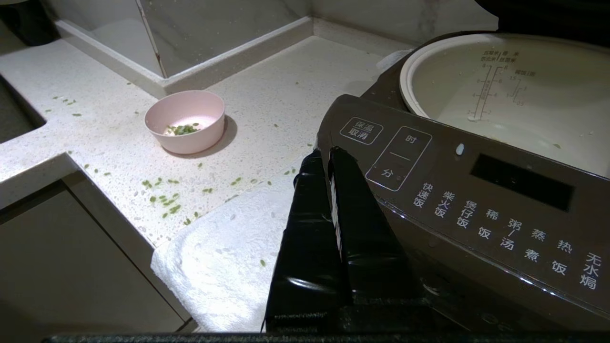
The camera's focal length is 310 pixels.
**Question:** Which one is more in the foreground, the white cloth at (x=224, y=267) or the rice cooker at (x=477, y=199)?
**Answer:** rice cooker

